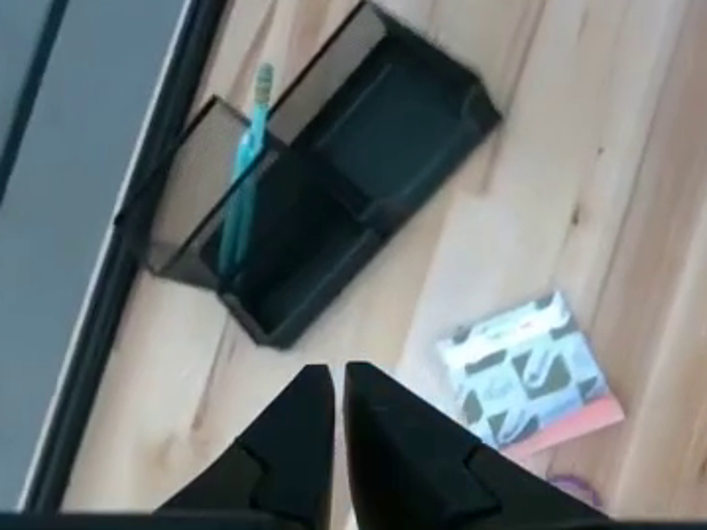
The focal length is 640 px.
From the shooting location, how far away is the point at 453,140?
0.406 m

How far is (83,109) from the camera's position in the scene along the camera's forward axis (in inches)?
71.99

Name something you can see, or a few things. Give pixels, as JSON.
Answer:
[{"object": "teal pen", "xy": [243, 168]}]

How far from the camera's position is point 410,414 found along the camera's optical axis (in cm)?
8.4

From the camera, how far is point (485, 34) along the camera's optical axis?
422 millimetres

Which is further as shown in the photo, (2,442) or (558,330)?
(2,442)

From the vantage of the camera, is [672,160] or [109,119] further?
[109,119]

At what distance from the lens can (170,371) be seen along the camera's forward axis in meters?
0.461

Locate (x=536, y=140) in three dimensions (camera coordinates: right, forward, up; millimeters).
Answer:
(107, 396, 74)

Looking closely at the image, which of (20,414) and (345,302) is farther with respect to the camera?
(20,414)

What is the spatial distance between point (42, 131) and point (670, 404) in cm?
197.1

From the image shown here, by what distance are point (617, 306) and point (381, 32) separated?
0.753ft

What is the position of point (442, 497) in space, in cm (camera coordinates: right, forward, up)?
(0.9, 6.3, -2.3)

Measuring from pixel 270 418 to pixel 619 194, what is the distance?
0.336 meters

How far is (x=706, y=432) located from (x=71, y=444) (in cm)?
42.4

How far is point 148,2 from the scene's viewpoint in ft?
5.932

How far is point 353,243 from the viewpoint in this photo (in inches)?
15.97

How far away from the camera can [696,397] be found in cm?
33.8
